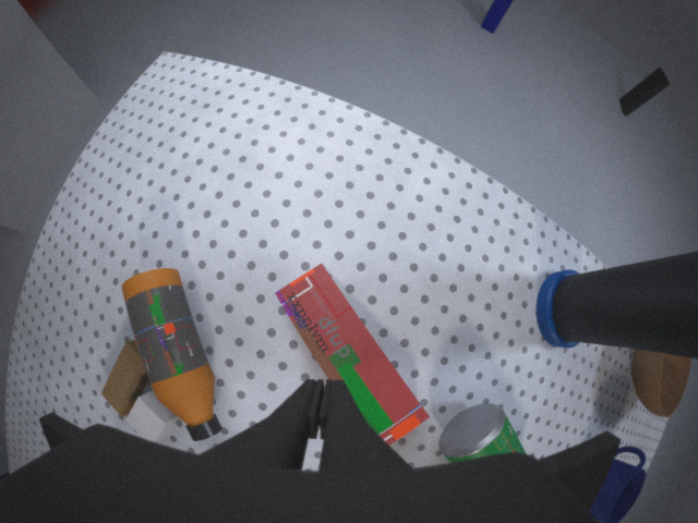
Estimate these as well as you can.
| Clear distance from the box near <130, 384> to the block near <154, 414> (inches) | 0.5 in |
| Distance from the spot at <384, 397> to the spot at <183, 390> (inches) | 6.2 in |
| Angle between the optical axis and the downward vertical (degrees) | 11° |
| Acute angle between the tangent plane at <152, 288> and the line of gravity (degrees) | 59° |
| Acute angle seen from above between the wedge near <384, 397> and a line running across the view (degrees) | 56° |
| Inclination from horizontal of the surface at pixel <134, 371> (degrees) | 0° |
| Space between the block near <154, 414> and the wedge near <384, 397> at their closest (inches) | 5.8 in |
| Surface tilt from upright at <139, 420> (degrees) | 90° |
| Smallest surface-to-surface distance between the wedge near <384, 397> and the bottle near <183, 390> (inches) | 3.0 in |
